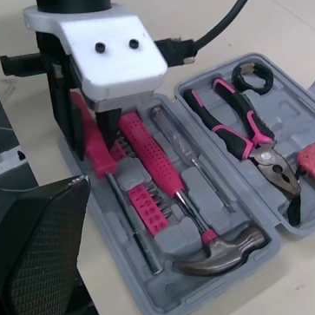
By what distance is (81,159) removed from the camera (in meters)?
0.307

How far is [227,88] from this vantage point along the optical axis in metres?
0.368

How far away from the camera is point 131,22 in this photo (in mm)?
197

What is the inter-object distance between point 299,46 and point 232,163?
0.229 meters

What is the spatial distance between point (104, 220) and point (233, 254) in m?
0.108

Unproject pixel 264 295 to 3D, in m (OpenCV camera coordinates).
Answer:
(0.085, 0.109, 0.266)

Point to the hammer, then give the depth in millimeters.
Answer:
(219, 250), 267 millimeters

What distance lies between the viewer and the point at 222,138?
0.333m

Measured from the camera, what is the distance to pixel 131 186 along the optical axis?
30.2 centimetres

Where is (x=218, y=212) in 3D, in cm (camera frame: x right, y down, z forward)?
(5.2, 4.6, 28.8)

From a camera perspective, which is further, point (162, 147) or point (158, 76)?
point (162, 147)

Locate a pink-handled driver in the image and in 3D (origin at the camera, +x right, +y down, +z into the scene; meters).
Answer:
[149, 156], at (-0.007, -0.002, 0.320)

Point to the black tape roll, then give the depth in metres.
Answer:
[251,78], 0.387 metres

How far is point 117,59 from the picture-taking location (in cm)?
18.2

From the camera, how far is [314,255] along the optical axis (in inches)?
11.09

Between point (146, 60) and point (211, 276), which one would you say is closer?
point (146, 60)

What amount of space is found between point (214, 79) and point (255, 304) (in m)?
0.238

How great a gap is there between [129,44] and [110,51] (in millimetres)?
12

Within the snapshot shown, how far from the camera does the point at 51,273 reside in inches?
2.91

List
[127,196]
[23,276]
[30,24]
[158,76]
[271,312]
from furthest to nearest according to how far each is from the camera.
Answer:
[127,196]
[271,312]
[30,24]
[158,76]
[23,276]
